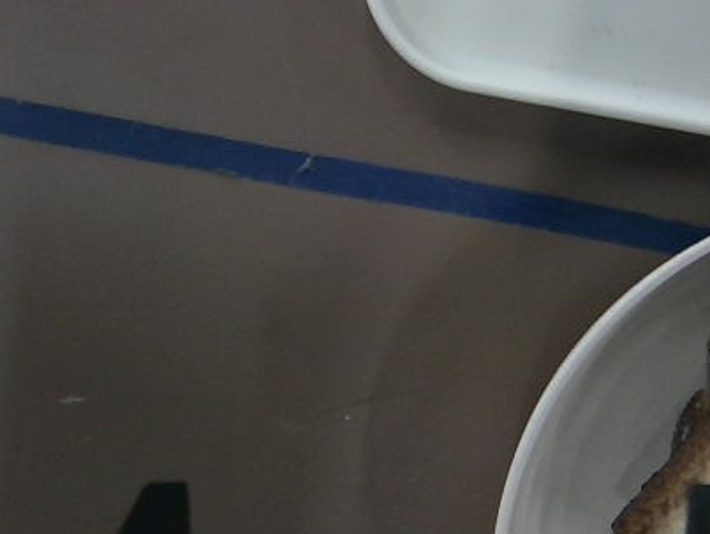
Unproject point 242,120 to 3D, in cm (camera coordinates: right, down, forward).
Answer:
(-2.5, -3.2, 17.9)

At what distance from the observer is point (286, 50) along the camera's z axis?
17.4 cm

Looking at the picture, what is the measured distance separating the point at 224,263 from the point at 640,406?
0.102 meters

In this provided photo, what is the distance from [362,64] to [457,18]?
23mm

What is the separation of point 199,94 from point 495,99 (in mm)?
65

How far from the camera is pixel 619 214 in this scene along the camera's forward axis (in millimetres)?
185

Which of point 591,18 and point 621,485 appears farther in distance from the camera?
point 621,485

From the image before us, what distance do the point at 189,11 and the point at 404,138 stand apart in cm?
5.4

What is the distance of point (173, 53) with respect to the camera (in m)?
0.176

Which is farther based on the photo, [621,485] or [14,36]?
[621,485]

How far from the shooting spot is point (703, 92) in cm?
17.9

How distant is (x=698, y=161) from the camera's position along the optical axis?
0.183m

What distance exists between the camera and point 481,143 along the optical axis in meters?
0.181

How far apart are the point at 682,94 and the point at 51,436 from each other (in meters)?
0.163

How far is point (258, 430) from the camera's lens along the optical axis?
0.631 feet

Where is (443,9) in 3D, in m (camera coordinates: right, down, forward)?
(0.019, -0.056, 0.174)

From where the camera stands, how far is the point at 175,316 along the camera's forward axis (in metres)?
0.187

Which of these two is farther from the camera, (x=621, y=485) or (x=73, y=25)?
(x=621, y=485)

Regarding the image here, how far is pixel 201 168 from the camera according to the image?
0.181 meters

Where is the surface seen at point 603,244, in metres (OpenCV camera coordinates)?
(0.057, -0.005, 0.185)

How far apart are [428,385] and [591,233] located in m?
0.051
